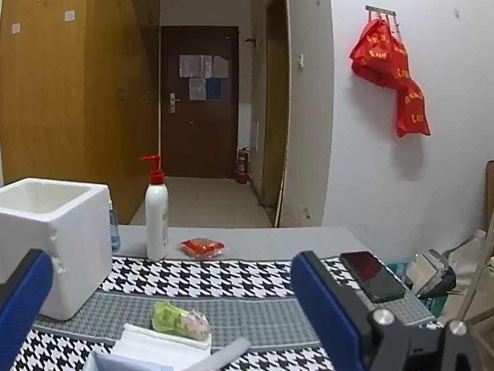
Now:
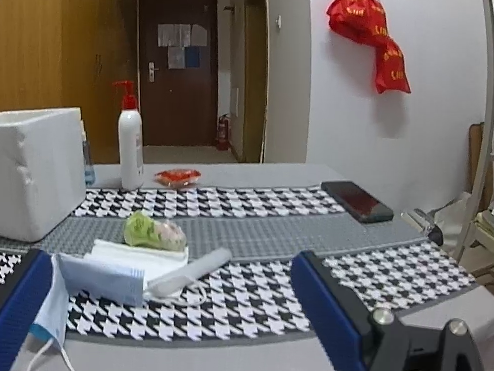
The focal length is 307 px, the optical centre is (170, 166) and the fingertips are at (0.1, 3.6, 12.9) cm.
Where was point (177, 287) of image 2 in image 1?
out of view
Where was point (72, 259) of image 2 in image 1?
[107, 356]
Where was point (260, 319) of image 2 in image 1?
out of view
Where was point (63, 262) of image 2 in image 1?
[98, 358]
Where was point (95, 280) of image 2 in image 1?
out of view
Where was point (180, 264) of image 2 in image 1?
[203, 354]
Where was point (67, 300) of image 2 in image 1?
out of view
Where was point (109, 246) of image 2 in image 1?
[138, 331]
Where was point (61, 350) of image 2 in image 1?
out of view
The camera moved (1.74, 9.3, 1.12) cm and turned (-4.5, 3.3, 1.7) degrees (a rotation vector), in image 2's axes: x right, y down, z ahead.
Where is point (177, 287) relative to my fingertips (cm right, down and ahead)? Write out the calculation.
In image 1: out of view, so can't triangulate
Depth ≈ 29.2 cm
Right of the camera ≈ 0.7 cm
Down from the camera ≈ 12.2 cm
Offset = (right, down, depth) − fingertips = (0.7, 12.2, 29.2) − (0.1, 3.6, 12.9) = (0.6, 8.6, 16.3) cm
Between the fingers? no
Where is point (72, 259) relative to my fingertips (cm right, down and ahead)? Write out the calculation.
In image 1: (107, 356)
Lens distortion: too large to triangulate
Depth ≈ 27.5 cm
Right of the camera ≈ -9.5 cm
Down from the camera ≈ 9.0 cm
Offset = (right, down, depth) − fingertips = (-9.5, 9.0, 27.5) − (0.1, 3.6, 12.9) = (-9.6, 5.4, 14.6) cm
Between the fingers? no
